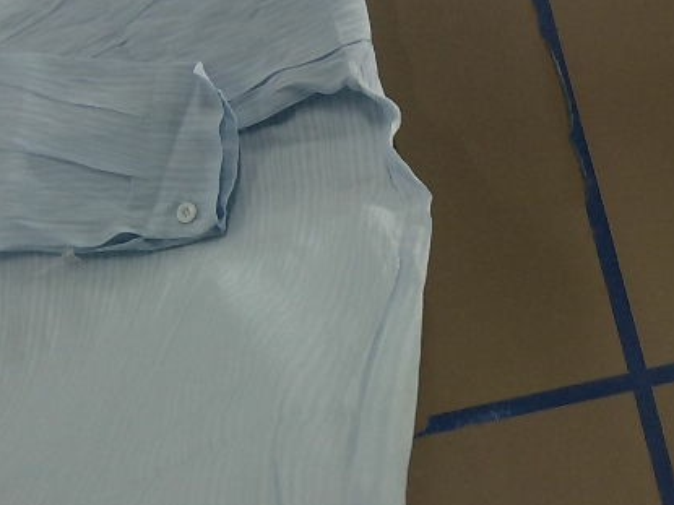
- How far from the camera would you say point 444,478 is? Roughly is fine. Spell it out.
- Forty-two centimetres.
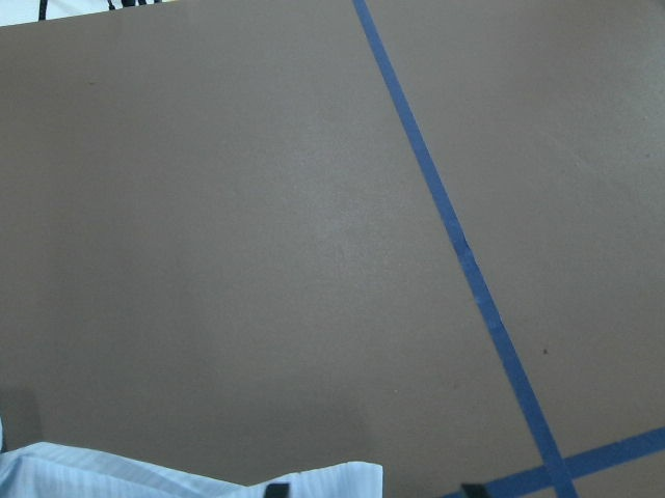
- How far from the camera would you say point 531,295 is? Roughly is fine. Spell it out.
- Twenty-eight centimetres.
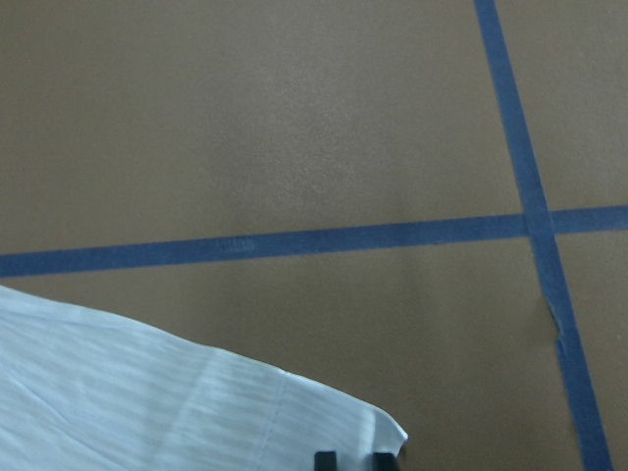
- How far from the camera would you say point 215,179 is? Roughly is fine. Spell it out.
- Nineteen centimetres.
